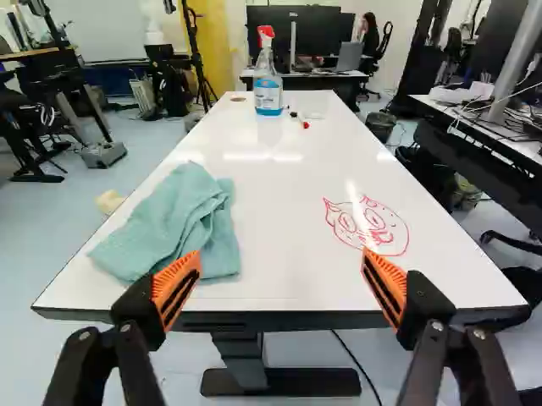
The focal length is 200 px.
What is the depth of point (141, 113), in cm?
318.9
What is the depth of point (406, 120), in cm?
315.6
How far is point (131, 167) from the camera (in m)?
2.018
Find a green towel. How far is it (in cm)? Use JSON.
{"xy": [185, 217], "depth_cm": 27.5}
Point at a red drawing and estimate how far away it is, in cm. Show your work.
Location: (378, 228)
Opposite edges: (326, 214), (408, 233)
Size in the image = sqrt((408 - 326)^2 + (233 - 214)^2) = 84 px
Physical size ≈ 12.4 cm
Depth = focal length * physical size / size in the image = 200 * 12.4 / 84 = 29.5 cm
